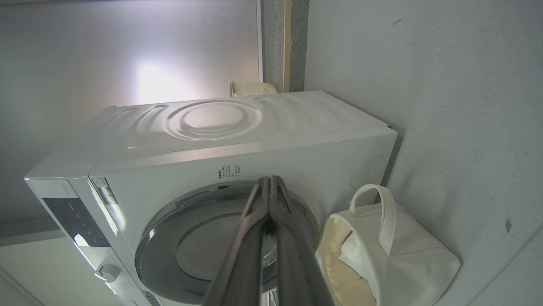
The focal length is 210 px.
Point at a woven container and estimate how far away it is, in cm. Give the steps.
Location: (253, 88)
Endpoints: (230, 88), (276, 88)
Apparent span = 276 - 230 = 46 px
Physical span ≈ 25.1 cm
Depth = focal length * physical span / apparent span = 210 * 25.1 / 46 = 114.6 cm
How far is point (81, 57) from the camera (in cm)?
102.3
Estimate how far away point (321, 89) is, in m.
0.931
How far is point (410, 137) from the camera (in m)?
0.523
